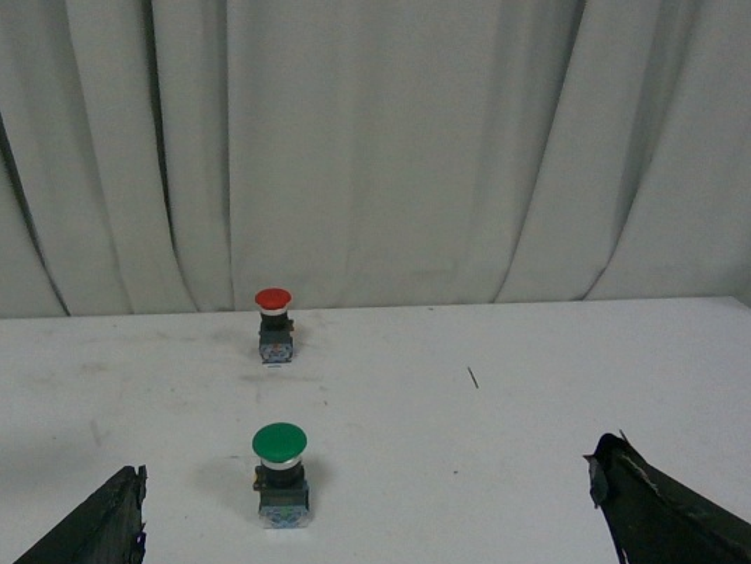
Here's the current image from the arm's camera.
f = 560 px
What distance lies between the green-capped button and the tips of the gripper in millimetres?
About 289 mm.

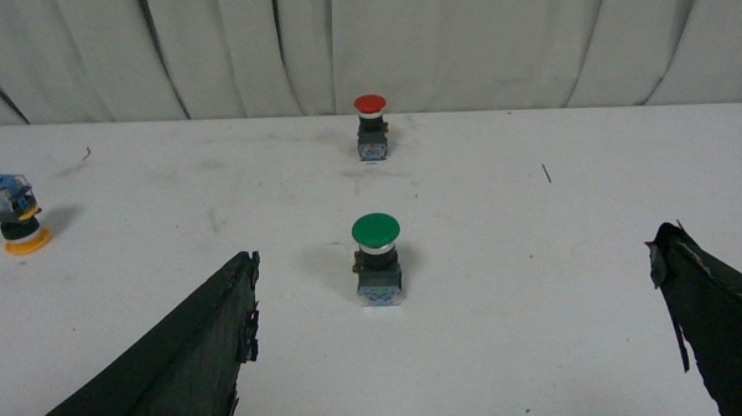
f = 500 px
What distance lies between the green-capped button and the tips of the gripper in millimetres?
About 290 mm.

